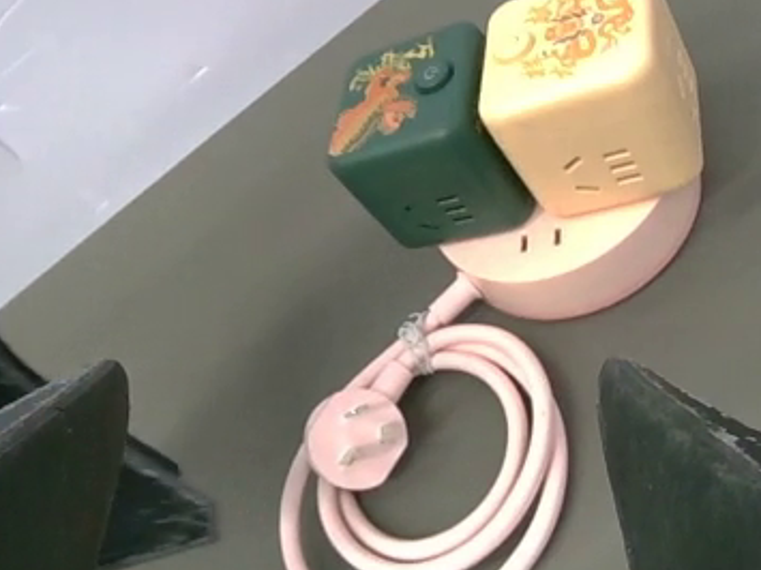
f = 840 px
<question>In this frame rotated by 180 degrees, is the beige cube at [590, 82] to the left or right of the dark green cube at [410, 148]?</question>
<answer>left</answer>
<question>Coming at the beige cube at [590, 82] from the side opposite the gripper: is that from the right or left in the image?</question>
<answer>right</answer>
